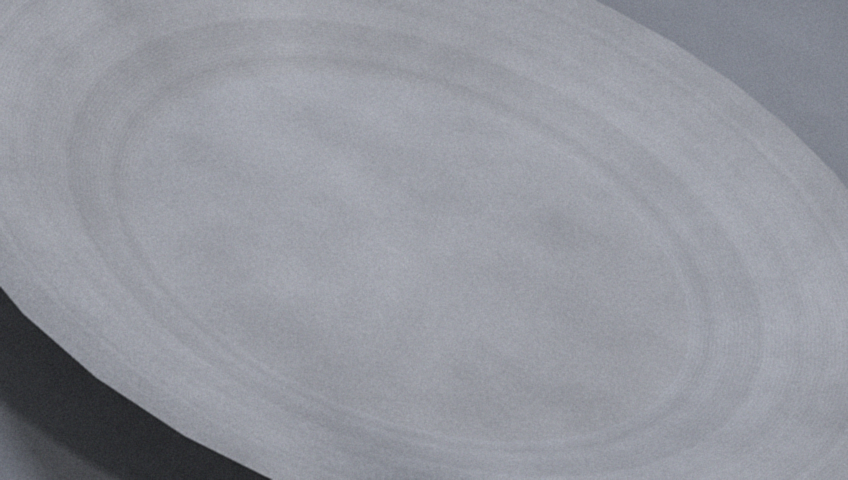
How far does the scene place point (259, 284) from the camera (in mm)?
405

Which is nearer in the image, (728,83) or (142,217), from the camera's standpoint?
(142,217)

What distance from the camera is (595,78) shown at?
49.8 centimetres

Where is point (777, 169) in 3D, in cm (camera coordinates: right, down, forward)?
(8.3, -1.7, 48.1)

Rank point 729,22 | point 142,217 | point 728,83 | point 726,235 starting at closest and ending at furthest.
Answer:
1. point 142,217
2. point 726,235
3. point 728,83
4. point 729,22

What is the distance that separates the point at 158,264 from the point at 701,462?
0.112 metres

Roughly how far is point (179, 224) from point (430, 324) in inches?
2.16

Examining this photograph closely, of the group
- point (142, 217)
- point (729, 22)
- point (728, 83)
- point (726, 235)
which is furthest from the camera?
point (729, 22)

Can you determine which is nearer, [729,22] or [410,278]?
[410,278]

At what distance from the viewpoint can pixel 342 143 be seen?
456mm

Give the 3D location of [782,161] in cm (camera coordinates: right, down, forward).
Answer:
(8.5, -1.9, 48.2)

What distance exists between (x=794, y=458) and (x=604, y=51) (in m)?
0.144

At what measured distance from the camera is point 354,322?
1.329ft

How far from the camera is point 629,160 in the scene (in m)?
0.483

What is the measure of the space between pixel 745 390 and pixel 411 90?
0.381 ft

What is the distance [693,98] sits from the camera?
0.496 m

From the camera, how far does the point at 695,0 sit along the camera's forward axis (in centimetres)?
58.2

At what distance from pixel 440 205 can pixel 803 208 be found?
0.285 feet

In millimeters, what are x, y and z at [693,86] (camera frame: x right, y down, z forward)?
(66, -38, 499)

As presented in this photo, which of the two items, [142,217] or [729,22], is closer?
[142,217]

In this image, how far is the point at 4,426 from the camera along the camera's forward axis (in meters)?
0.357

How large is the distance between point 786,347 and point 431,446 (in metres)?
0.095

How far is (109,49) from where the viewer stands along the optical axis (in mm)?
445
